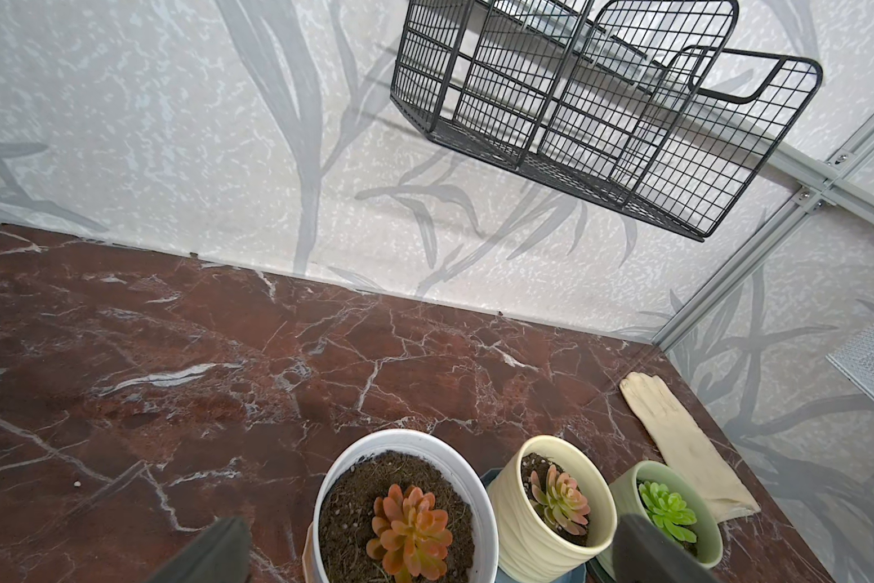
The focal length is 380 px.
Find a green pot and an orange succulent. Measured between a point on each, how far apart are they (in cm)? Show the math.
Green pot: at (652, 471), depth ≈ 42.8 cm
Orange succulent: at (413, 542), depth ≈ 25.7 cm
Gap in the image plane ≈ 26.5 cm
Depth gap = 42.8 - 25.7 = 17.1 cm
Distance = sqrt(gap in the image plane^2 + depth gap^2) = sqrt(26.5^2 + 17.1^2) = 31.5 cm
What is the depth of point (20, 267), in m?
0.409
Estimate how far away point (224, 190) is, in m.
0.493
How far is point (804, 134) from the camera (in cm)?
60.2
